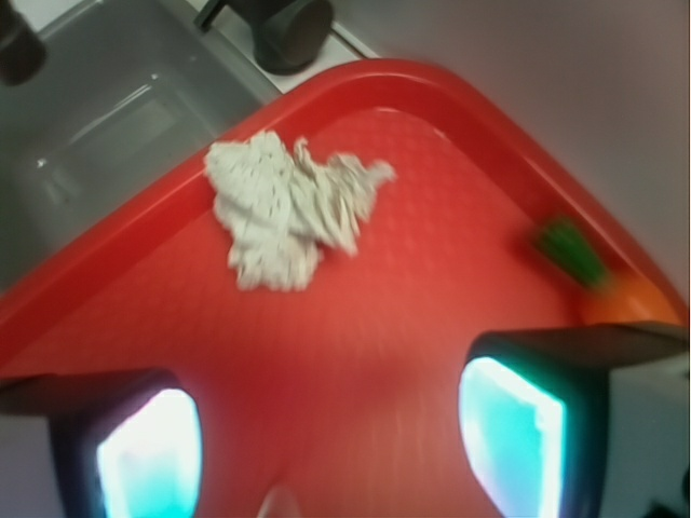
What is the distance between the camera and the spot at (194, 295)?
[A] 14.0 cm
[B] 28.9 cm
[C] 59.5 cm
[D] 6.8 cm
A
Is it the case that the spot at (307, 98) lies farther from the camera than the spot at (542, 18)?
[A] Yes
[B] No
A
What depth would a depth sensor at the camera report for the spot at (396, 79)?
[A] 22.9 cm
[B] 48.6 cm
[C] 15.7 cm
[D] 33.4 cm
C
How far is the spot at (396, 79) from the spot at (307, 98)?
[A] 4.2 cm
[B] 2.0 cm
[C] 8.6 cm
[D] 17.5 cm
A
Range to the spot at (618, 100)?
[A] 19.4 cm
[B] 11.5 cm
B
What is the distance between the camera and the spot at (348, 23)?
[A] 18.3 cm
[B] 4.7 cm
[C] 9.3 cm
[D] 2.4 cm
A
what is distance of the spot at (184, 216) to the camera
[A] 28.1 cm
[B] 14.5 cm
B
